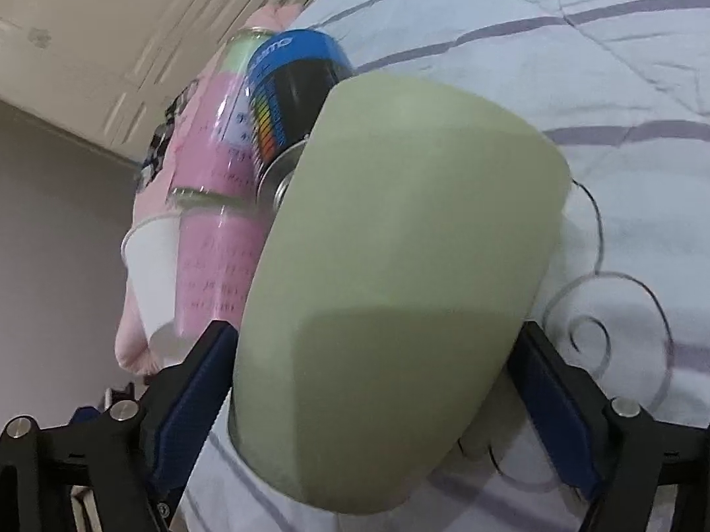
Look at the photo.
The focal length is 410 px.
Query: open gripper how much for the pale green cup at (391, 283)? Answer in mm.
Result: 66 mm
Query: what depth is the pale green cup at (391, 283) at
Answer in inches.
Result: 3.2 in
